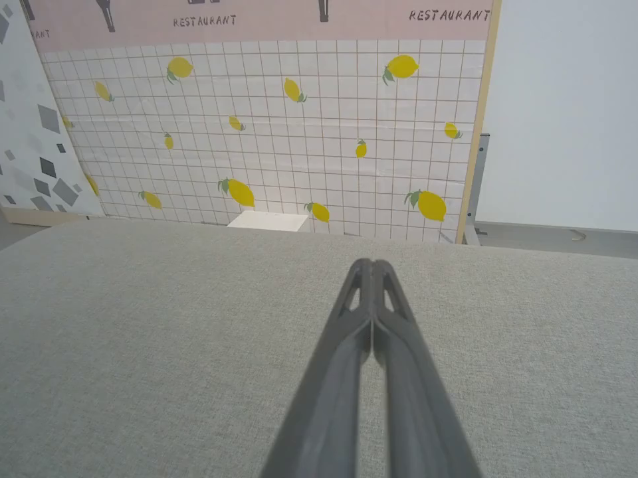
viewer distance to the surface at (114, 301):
364 mm
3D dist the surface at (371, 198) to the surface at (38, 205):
1327 mm
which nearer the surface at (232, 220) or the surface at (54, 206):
the surface at (232, 220)
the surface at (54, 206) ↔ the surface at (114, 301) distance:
1288 mm
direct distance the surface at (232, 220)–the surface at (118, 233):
612 mm
